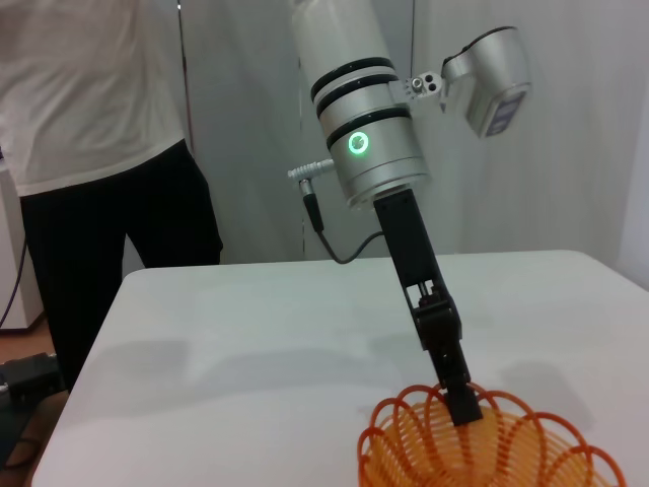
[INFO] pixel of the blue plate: can't see any blue plate
[INFO] distance camera to the person near column 92, row 152: 1.044 m
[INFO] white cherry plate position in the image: can't see any white cherry plate
[INFO] the spot at column 384, row 276 → the basket near column 487, row 458 length: 0.373 m
